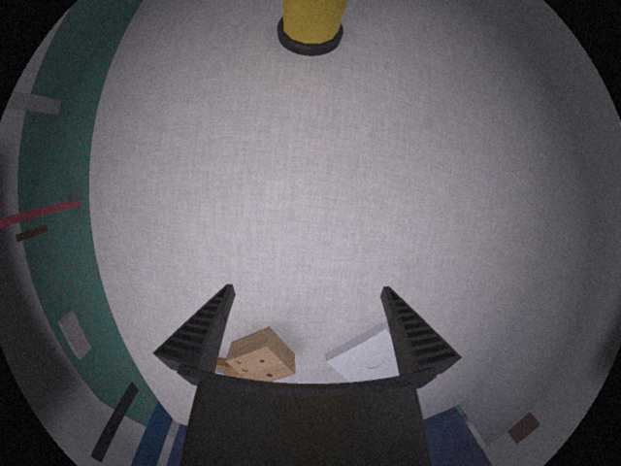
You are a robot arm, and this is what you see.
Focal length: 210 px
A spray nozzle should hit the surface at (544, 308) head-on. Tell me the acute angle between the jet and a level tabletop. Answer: 0 deg
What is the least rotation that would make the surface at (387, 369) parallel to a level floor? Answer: 0 deg
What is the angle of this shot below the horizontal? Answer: 75 deg
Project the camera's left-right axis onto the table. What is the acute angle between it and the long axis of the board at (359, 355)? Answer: 57 deg
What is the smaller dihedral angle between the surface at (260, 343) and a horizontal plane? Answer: 89 deg
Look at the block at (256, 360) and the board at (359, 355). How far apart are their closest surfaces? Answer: 52 mm
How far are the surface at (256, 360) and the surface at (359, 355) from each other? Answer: 170 mm
